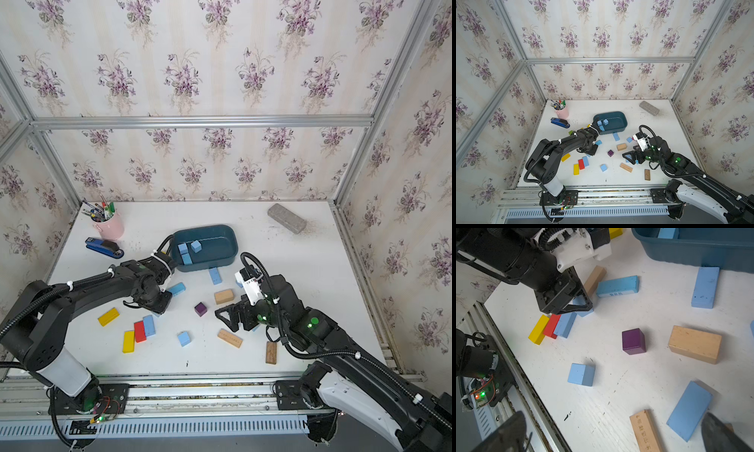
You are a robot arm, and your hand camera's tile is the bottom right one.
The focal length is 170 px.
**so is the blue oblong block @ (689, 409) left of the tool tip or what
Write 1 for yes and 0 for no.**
0

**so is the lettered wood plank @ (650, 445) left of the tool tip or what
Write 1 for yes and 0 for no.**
0

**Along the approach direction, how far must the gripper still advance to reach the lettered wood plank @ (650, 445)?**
Close to 0.066 m.

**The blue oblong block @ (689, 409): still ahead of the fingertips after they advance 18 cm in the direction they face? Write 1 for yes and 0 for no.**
0

